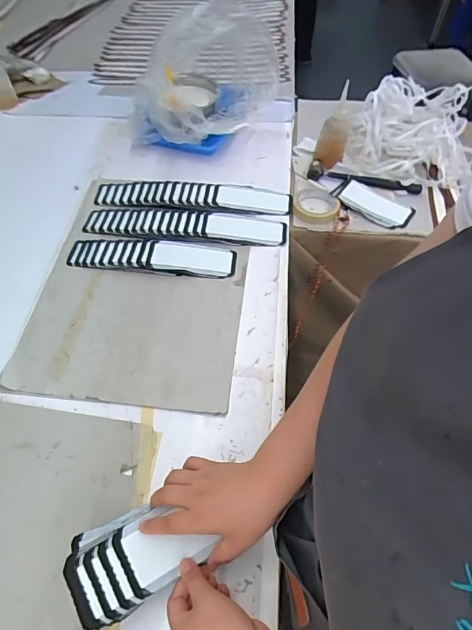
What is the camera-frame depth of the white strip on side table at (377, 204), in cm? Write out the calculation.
Opposite edges: (335, 187), (408, 223)
True size parallel to the image plane: about 17.1 cm
Size in the image = sqrt((408 - 335)^2 + (223 - 187)^2) = 81 px
Focal length: about 410 px
Distance from the camera = focal length * true size / size in the image = 410 * 17.1 / 81 = 86.6 cm
